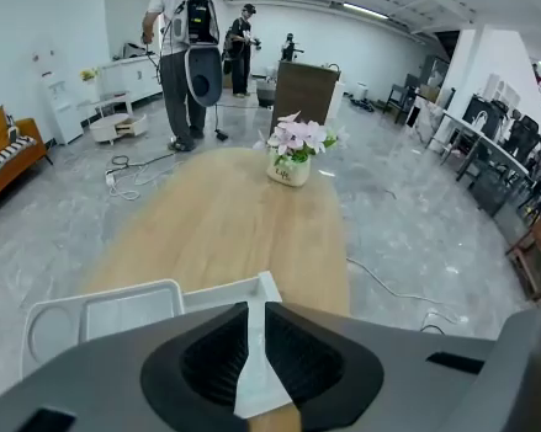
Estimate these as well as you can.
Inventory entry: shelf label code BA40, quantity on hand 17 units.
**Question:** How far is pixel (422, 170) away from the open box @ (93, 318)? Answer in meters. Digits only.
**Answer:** 3.097

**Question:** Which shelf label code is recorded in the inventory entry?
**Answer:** BA40

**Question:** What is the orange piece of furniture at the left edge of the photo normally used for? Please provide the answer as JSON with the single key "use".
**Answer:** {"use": "sitting"}

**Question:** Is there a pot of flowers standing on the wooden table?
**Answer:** Yes, a pot of flowers stands on the wooden table.

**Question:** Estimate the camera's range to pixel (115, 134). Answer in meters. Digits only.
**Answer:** 1.477

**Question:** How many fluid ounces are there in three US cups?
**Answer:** There are 24 US fluid ounces in three US cups.

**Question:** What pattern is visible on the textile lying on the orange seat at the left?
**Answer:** The textile has a striped pattern.

